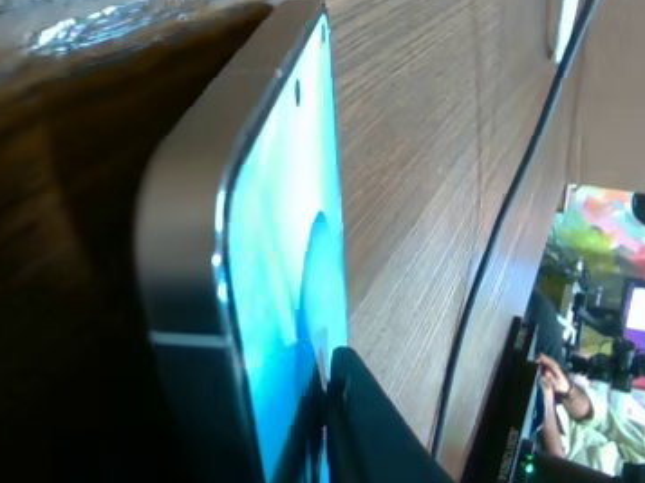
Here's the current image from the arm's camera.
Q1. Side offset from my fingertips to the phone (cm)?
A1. left 0.2

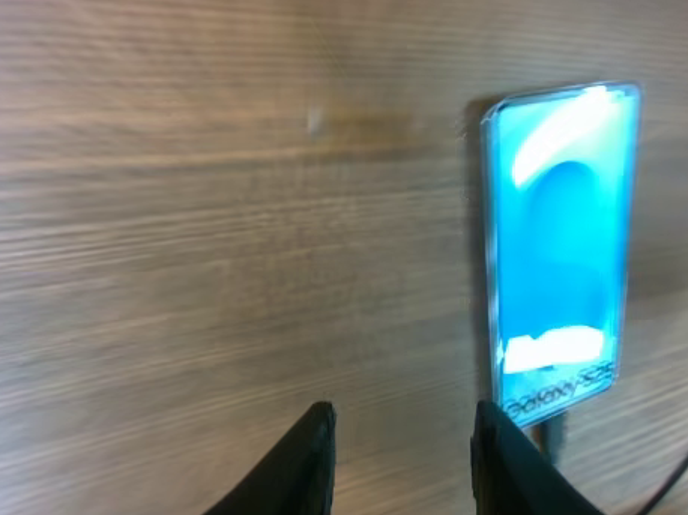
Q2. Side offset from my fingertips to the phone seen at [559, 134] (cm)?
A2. right 5.8

